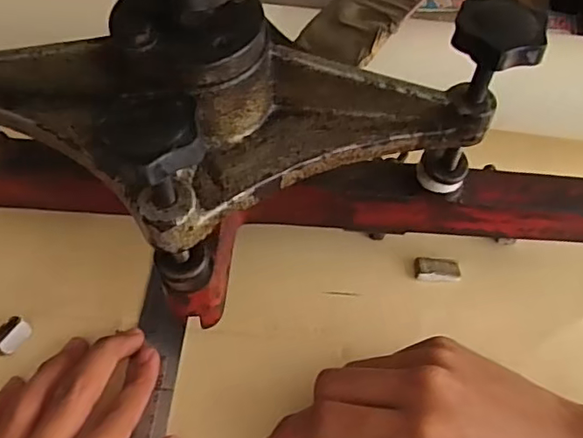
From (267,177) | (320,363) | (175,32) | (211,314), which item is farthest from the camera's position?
(320,363)

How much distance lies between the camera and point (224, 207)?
0.709ft

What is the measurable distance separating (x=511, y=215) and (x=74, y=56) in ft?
0.74

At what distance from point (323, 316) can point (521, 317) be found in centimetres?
11.5

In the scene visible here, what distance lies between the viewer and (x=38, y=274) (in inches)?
12.93

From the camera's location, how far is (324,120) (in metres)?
0.24

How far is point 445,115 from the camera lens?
0.778 ft

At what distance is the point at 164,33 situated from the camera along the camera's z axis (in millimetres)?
204

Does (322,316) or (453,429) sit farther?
(322,316)

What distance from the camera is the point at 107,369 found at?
280 mm

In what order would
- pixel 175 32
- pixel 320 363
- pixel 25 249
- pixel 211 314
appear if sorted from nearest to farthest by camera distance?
pixel 175 32 < pixel 211 314 < pixel 320 363 < pixel 25 249

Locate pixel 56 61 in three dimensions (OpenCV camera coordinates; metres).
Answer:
(-0.099, -0.067, 0.233)

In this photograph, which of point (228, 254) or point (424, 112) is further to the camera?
point (228, 254)

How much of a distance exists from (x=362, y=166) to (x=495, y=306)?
120mm

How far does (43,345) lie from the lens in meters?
0.31

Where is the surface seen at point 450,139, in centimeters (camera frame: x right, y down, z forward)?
(7.1, -3.6, 24.2)

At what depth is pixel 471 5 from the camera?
0.21 metres

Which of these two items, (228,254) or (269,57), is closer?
(269,57)

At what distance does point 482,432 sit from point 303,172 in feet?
0.43

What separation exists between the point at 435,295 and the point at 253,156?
0.509 ft

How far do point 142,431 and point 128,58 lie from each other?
0.18m

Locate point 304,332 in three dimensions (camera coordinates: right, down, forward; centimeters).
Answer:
(0.8, 6.3, 31.5)

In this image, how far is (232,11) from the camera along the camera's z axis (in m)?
0.22
